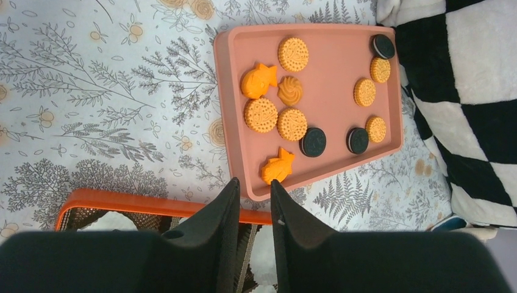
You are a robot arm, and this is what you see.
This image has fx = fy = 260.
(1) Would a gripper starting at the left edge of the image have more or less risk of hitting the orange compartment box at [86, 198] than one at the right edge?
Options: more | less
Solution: more
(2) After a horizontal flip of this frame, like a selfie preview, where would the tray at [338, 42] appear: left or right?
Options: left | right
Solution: left
